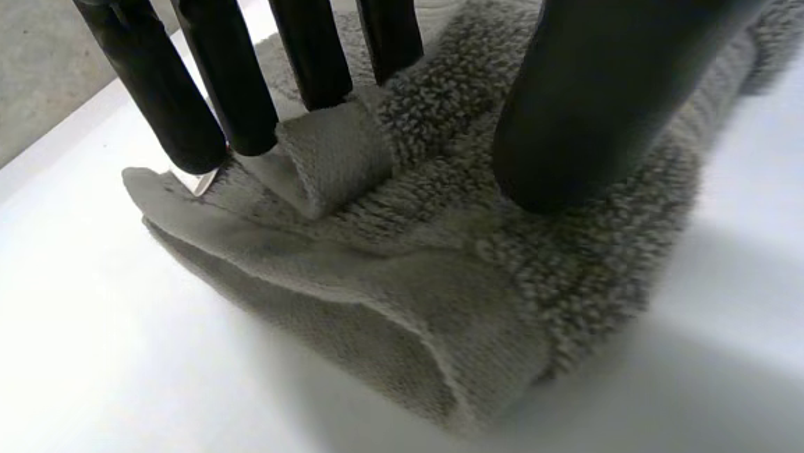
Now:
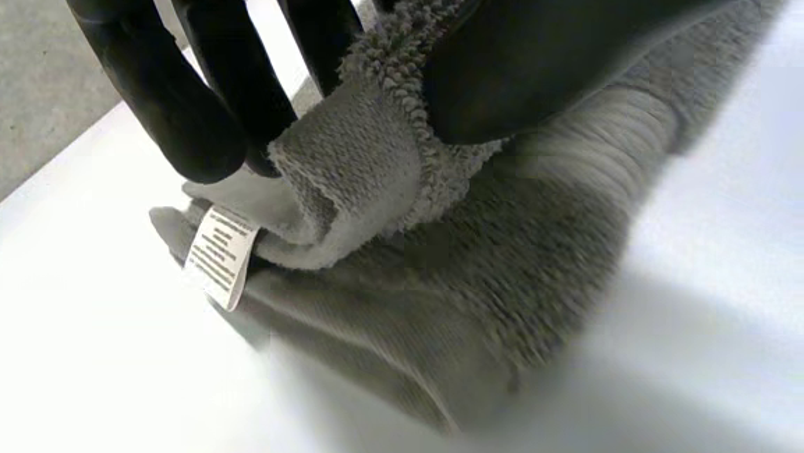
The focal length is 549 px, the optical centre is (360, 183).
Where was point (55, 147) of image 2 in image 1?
[35, 132]
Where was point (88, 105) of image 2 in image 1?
[71, 89]
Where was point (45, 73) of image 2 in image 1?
[25, 53]
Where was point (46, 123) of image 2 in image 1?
[26, 106]
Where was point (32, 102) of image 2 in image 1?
[11, 83]
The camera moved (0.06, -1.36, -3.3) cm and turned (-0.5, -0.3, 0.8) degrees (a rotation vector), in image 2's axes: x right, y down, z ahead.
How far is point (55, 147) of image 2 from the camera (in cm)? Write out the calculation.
Same point in image 1: (35, 132)
Lens distortion: small
Corrected for the turn = (35, 132) rotated by (0.5, 0.3, -0.8) degrees = (38, 132)
Disparity in x = 38 - 55 = -17 px
Pixels from centre = 38 - 360 = -322 px
Depth = (focal length * move right - pixels from centre * move ahead) / disparity = (549 * 0.06 - (-322) * (-3.3)) / (-17) = (32.94 - 1062.6) / (-17) = -1029.66 / (-17) = 60.6 cm
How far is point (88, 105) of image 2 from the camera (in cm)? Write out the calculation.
Same point in image 1: (71, 89)
Lens distortion: small
Corrected for the turn = (71, 89) rotated by (0.5, 0.3, -0.8) degrees = (73, 88)
Disparity in y = 88 - 105 = -17 px
Pixels from centre = 88 - 183 = -95 px
Depth = (focal length * move down - pixels from centre * move ahead) / disparity = (549 * (-1.36) - (-95) * (-3.3)) / (-17) = (-746.64 - 313.5) / (-17) = -1060.14 / (-17) = 62.4 cm
